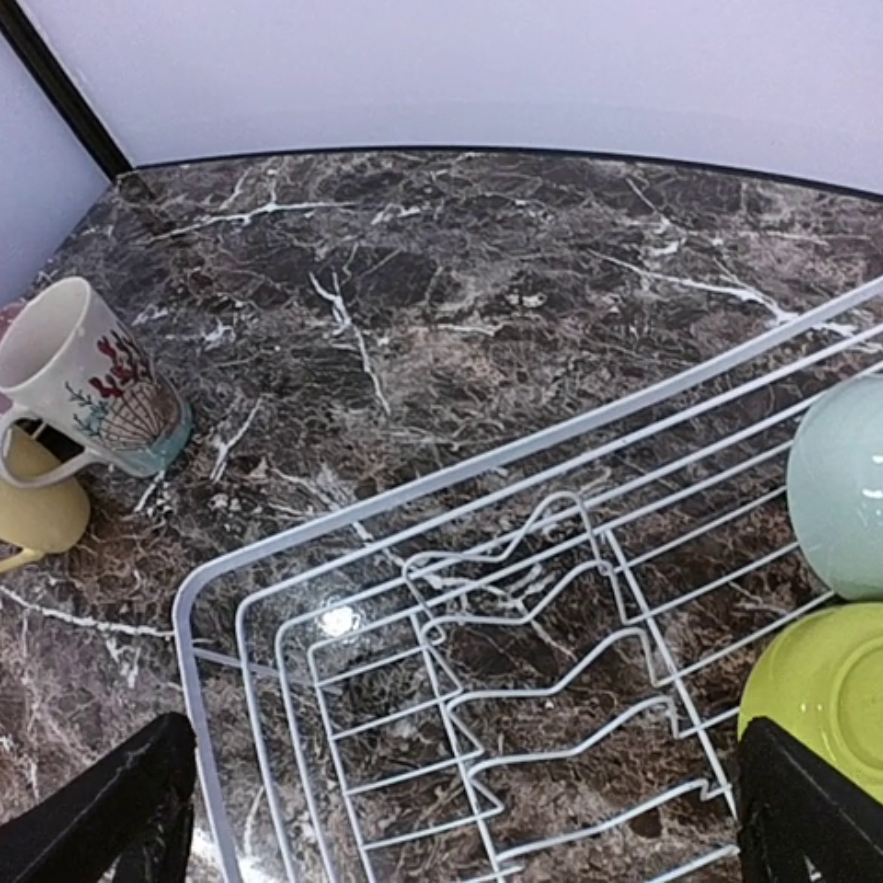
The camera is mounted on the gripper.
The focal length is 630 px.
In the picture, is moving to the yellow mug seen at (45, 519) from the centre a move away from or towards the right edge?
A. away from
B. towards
A. away from

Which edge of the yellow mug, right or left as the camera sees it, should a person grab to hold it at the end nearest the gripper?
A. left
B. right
B. right

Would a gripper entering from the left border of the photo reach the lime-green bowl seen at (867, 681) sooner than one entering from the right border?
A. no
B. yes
A. no

